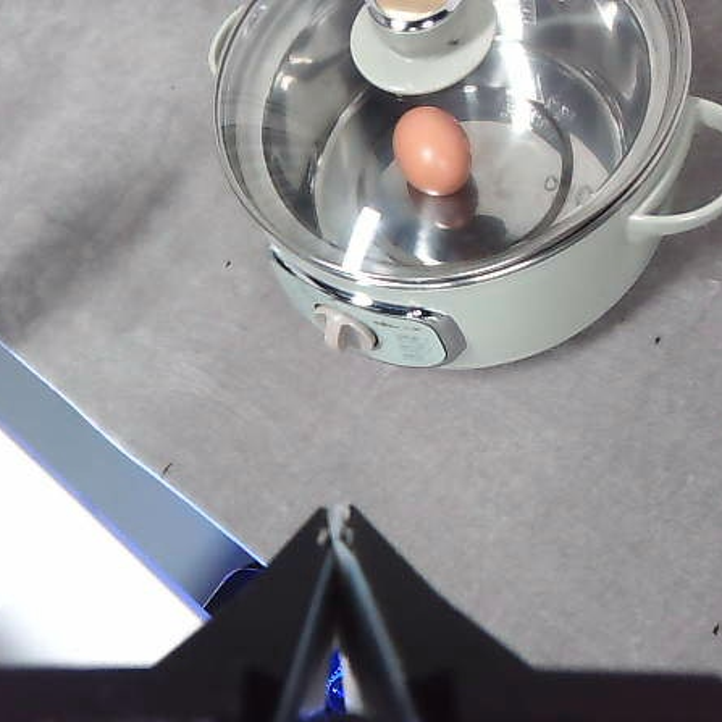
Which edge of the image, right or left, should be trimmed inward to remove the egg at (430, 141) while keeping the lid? left
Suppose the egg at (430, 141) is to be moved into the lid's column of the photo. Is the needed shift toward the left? no
